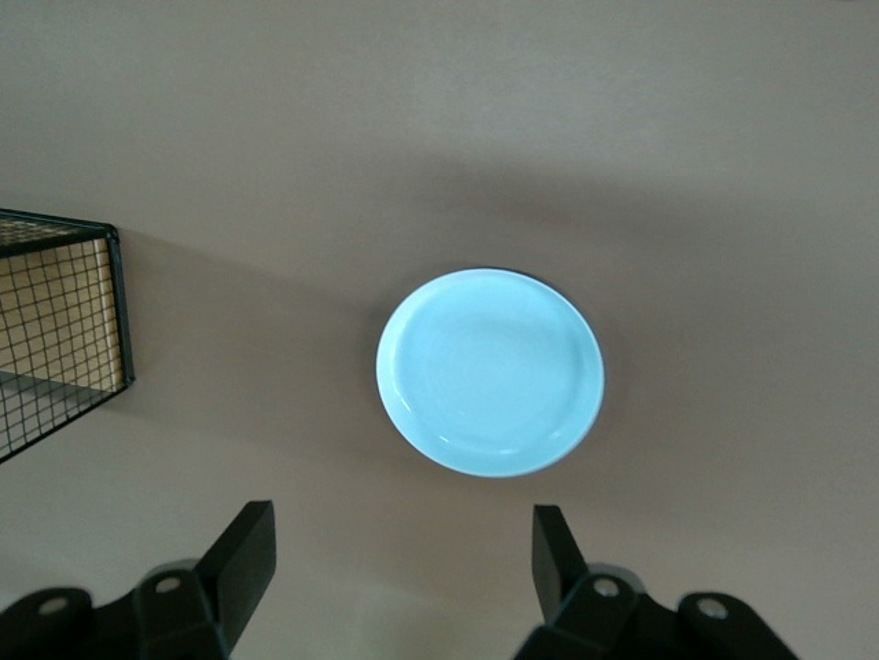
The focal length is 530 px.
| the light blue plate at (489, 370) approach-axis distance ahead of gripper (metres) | 0.29 |
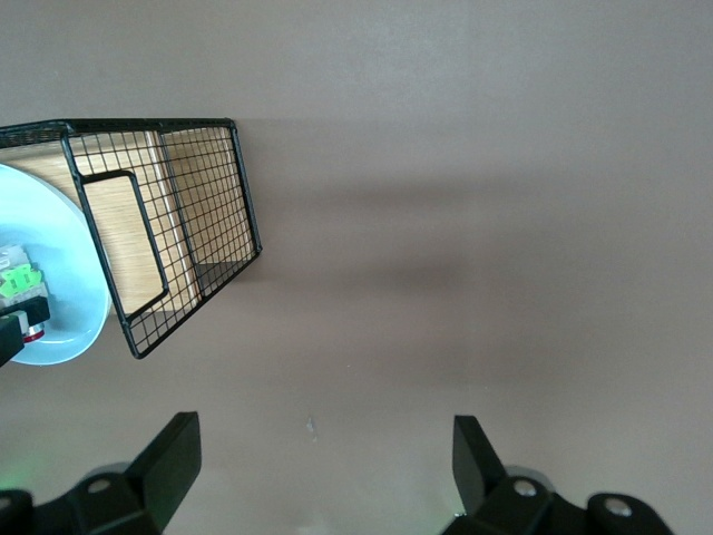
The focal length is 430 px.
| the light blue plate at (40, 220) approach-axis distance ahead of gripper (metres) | 0.21 |
